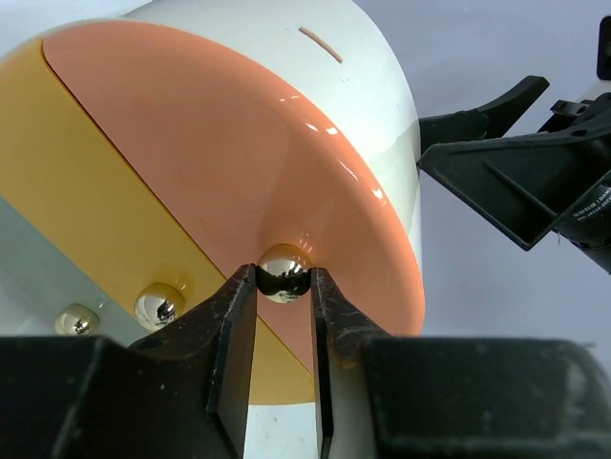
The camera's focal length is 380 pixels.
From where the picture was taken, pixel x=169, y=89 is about 0.131 meters away.
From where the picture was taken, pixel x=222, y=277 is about 0.183 meters away.
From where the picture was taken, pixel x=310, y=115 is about 0.128 meters away.
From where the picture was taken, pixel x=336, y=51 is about 0.194 meters away.
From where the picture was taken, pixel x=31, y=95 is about 0.147 meters away.
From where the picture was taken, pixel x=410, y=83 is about 0.462 meters away.
